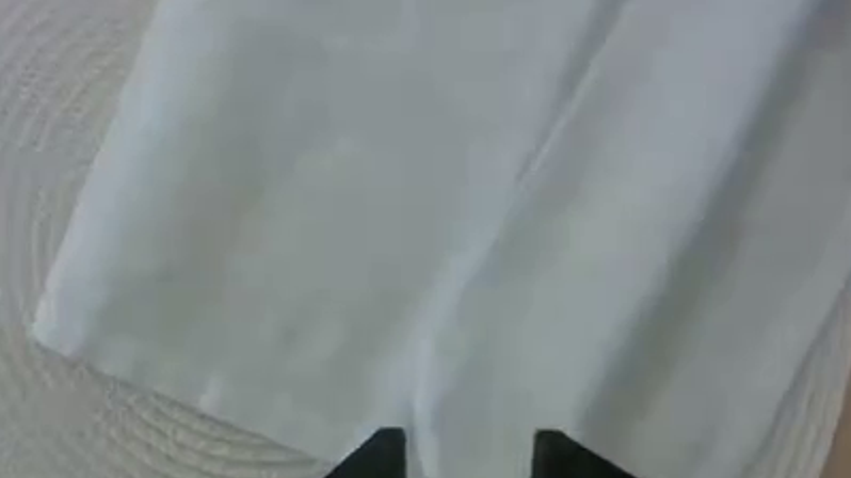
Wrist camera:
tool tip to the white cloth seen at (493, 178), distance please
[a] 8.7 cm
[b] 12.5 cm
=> [b]
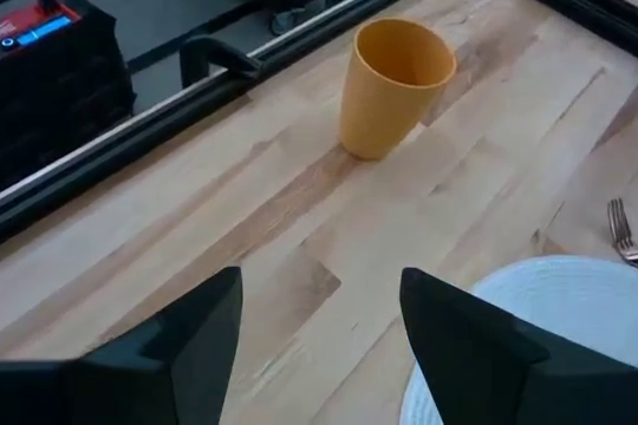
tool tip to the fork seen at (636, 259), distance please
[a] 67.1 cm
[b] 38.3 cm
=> [b]
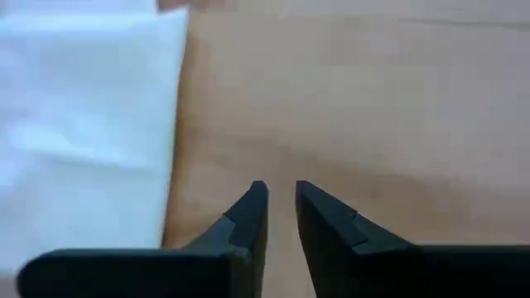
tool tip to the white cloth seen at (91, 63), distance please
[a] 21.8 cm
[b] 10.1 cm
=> [a]
